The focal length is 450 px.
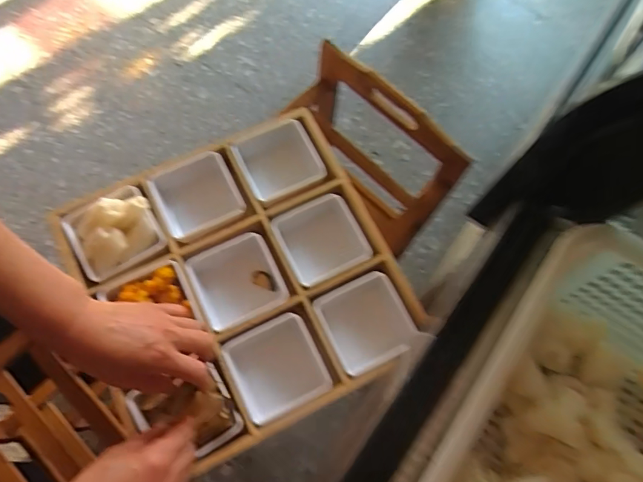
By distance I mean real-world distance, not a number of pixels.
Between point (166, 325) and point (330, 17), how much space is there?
1.240m

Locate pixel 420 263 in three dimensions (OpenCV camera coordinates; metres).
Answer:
(0.257, 0.057, 1.170)

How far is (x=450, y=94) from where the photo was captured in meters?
1.336

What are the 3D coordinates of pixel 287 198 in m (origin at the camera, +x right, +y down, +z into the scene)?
(-0.040, -0.050, 0.541)

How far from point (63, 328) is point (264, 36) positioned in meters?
1.230

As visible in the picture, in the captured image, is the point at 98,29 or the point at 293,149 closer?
the point at 293,149

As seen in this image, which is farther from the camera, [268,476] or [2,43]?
[2,43]

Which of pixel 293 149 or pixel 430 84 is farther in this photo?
pixel 430 84

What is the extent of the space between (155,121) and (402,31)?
31.46 inches

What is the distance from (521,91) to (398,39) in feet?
1.334

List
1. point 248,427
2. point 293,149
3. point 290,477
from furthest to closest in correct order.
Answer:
point 290,477 > point 293,149 > point 248,427

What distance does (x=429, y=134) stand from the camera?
0.567m

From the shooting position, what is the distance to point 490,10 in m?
1.378

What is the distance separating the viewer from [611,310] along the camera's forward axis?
41.4 cm

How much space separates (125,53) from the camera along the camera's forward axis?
134.9 centimetres

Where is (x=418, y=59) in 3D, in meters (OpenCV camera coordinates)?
(0.291, -0.548, 1.359)

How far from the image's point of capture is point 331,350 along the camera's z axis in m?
0.495

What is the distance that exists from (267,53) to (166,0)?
1.133 ft

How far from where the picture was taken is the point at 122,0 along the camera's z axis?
1379 millimetres

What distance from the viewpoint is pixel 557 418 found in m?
0.382

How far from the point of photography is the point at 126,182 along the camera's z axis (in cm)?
53.3

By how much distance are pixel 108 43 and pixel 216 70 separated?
1.115ft

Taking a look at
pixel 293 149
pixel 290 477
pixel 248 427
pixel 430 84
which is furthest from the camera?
pixel 430 84
